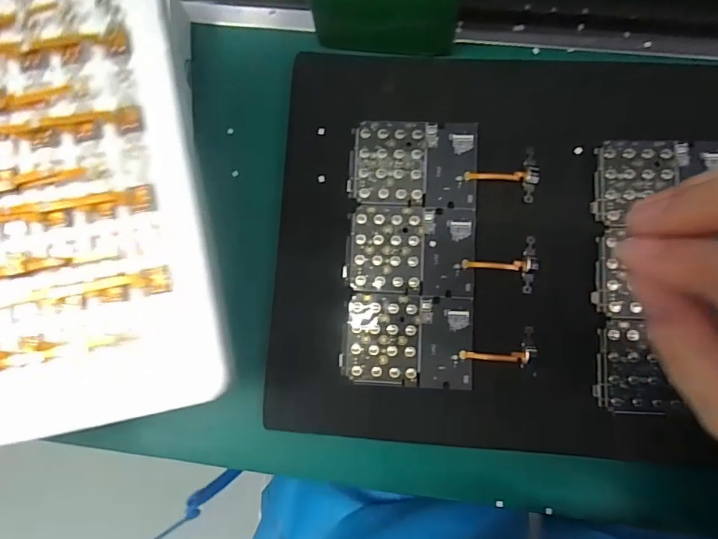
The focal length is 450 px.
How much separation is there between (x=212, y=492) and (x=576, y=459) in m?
0.284

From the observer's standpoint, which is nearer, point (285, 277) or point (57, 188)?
point (57, 188)

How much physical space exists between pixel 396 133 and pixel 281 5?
129 mm

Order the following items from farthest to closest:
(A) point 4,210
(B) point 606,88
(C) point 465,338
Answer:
1. (B) point 606,88
2. (C) point 465,338
3. (A) point 4,210

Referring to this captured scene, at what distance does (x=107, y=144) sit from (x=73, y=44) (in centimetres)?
4.5

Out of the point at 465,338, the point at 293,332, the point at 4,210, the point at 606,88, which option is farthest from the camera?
the point at 606,88

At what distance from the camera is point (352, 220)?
0.286 m

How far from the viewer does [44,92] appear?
189 millimetres

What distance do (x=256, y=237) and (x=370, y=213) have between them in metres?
0.084

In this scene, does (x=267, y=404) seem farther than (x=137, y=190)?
Yes

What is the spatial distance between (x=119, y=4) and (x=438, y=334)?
232mm

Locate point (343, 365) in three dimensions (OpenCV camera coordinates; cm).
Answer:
(-1.0, 5.9, 28.0)

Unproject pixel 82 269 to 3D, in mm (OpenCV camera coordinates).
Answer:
(-113, 0, 184)

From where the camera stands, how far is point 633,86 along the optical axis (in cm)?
59.0

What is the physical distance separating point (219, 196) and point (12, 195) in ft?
0.433

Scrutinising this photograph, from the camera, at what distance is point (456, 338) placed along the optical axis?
0.911 ft

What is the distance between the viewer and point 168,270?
18.7 cm

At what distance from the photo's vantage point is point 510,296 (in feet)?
0.907

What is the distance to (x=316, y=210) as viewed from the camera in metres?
0.315

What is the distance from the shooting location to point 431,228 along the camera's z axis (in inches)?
11.12

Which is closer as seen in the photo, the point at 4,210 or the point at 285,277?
the point at 4,210

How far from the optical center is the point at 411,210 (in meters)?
0.285

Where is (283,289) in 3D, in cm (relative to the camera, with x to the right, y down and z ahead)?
(-5.0, 1.3, 30.1)
